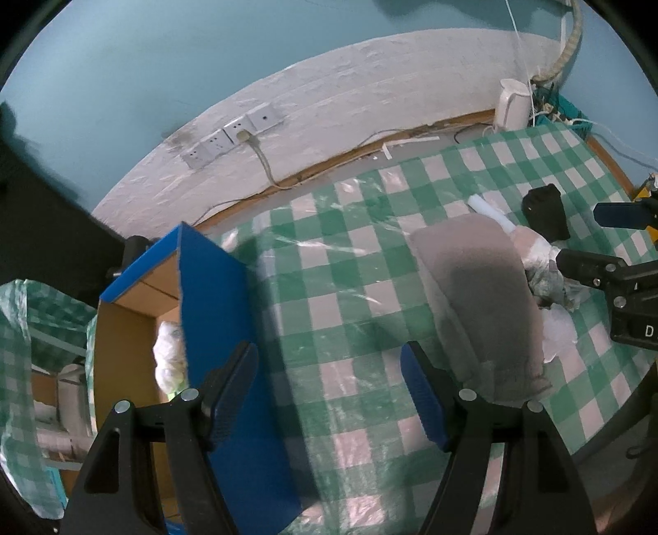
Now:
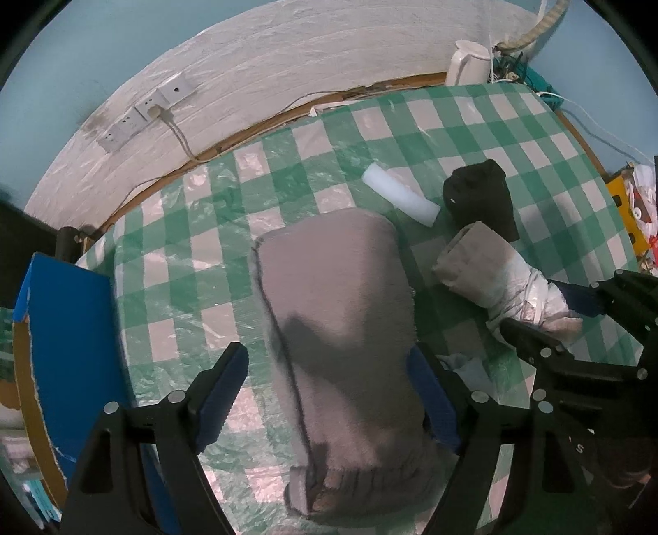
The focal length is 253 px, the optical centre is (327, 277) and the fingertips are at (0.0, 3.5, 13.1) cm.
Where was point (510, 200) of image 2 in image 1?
[564, 211]
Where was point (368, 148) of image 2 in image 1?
[473, 176]
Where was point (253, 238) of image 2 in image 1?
[405, 234]
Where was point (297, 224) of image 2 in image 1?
[436, 224]
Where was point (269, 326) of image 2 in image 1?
[434, 290]
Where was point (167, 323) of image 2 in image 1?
[329, 297]
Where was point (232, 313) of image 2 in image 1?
[393, 287]
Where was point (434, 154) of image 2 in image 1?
[512, 181]
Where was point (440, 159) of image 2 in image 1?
[517, 184]
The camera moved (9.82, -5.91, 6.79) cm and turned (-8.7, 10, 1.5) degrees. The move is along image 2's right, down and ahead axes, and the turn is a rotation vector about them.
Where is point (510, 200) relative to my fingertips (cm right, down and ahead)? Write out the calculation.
Same point in image 1: (564, 211)
Lens distortion: too large to triangulate
Estimated depth ≈ 15.8 cm
Right of the camera ≈ 14.9 cm
Down from the camera ≈ -6.2 cm
Offset = (right, down, depth) − fingertips = (14.9, -6.2, 15.8) − (0.0, 3.5, 13.1) = (14.9, -9.7, 2.7) cm
Between the fingers? no
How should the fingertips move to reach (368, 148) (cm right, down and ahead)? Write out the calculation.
Same point in image 1: (473, 176)
Lens distortion: too large to triangulate
Estimated depth ≈ 20.3 cm
Right of the camera ≈ 3.6 cm
Down from the camera ≈ -11.5 cm
Offset = (right, down, depth) − fingertips = (3.6, -11.5, 20.3) − (0.0, 3.5, 13.1) = (3.6, -15.0, 7.2) cm
Between the fingers? no
